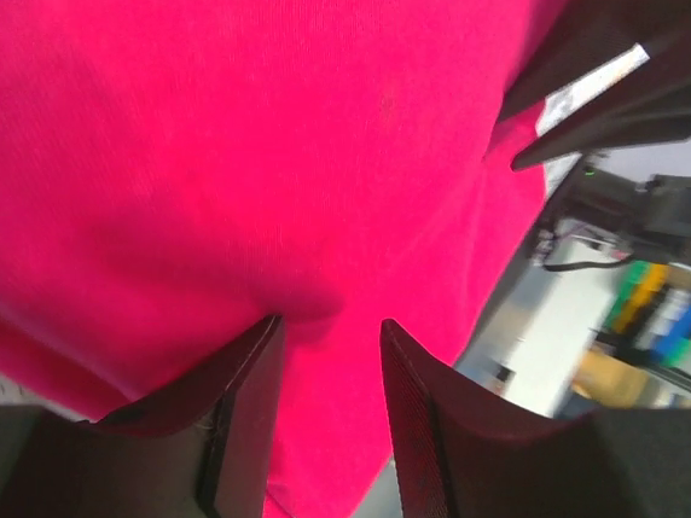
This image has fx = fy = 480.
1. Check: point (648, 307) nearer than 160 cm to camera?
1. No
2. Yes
1.
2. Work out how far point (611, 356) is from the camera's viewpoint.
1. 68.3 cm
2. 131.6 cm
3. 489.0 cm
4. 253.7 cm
4.
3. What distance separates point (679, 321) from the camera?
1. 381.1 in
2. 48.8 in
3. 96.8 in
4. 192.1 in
3.
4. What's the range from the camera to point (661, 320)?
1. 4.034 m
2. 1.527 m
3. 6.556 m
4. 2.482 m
4.
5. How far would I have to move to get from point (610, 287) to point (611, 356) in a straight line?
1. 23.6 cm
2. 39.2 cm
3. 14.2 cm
2.
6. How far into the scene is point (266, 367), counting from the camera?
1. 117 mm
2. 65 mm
1.
